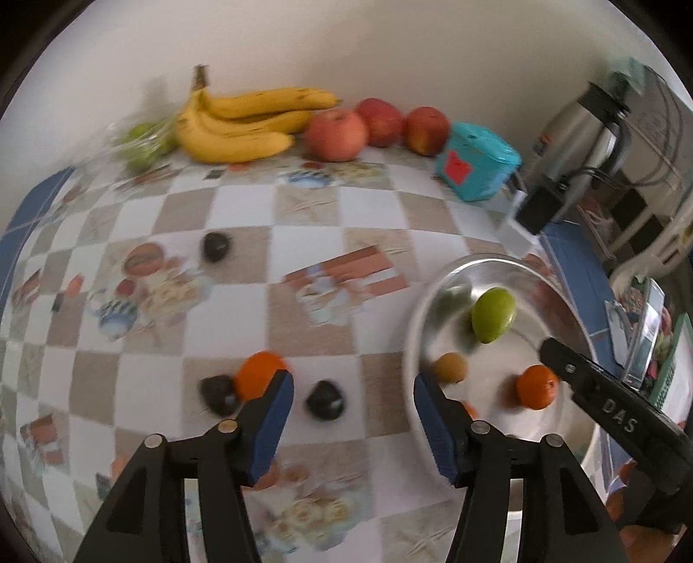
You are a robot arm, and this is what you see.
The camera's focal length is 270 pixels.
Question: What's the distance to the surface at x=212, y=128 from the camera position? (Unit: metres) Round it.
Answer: 0.25 metres

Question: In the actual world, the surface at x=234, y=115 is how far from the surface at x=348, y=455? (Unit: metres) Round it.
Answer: 0.40 metres

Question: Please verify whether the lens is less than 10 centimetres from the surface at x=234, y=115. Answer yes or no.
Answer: no

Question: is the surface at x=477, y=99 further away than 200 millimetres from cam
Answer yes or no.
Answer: yes

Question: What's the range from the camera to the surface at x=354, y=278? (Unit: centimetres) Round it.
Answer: 22 centimetres

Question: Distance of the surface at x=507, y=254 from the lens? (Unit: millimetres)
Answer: 277 millimetres

